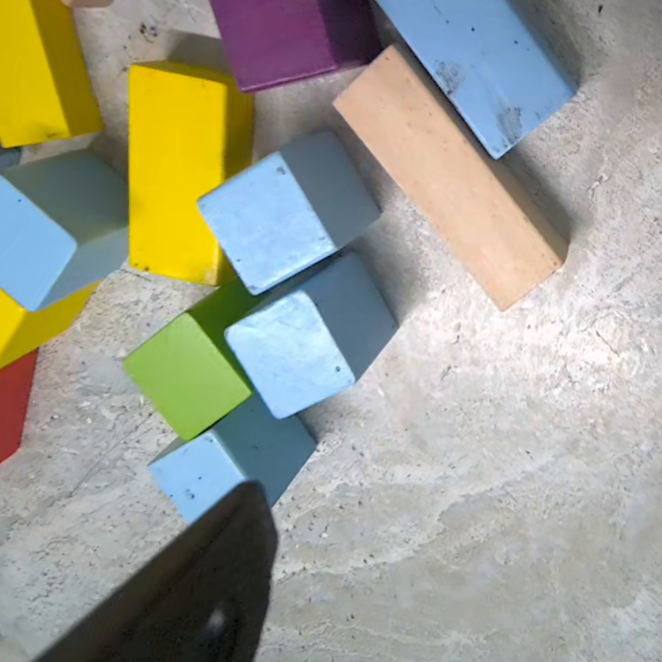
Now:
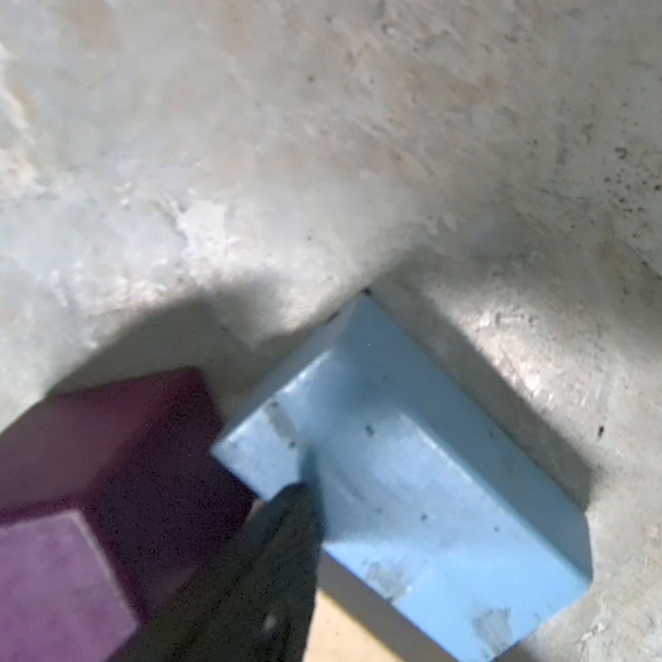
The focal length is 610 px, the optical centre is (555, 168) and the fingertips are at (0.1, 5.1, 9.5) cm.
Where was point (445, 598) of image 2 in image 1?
[482, 95]
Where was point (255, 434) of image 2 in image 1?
out of view
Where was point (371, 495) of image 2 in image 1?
[443, 9]
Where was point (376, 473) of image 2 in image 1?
out of view
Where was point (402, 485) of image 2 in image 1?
[461, 4]
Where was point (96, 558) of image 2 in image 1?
out of view
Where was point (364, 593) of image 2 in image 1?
[434, 85]
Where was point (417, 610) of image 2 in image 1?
[464, 103]
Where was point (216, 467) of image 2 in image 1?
out of view
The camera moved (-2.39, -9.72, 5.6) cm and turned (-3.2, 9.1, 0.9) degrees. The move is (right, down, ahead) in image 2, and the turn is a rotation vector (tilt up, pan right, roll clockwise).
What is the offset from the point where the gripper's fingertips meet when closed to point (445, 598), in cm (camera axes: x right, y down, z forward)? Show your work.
Same point in image 1: (482, 95)
Lens distortion: small
With the camera's turn undone = (482, 95) rotated by (3.2, -9.1, -0.9) degrees = (378, 59)
Parallax in y = 59 - 598 = -539 px
Pixels from centre = 59 - 168 = -109 px
Depth = (focal length * move down - pixels from centre * move ahead) / parallax = (610 * (-9.72) - (-109) * 5.6) / (-539) = (-5929.2 - (-610.4)) / (-539) = -5318.8 / (-539) = 9.9 cm
Right of the camera: about -1.8 cm
Down from the camera: about 6.5 cm
Offset = (right, down, depth) - fingertips = (-1.8, 6.5, 9.9) - (0.1, 5.1, 9.5) = (-1.9, 1.4, 0.4) cm
If I closed now, would that point be between the fingertips? maybe
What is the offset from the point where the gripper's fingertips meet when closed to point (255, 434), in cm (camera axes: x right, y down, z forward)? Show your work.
Same point in image 1: out of view, so can't triangulate
Depth: about 9.2 cm
Right of the camera: about -4.5 cm
Down from the camera: about 3.7 cm
Offset = (right, down, depth) - fingertips = (-4.5, 3.7, 9.2) - (0.1, 5.1, 9.5) = (-4.6, -1.4, -0.3) cm
If I closed now, would that point be between the fingertips? maybe
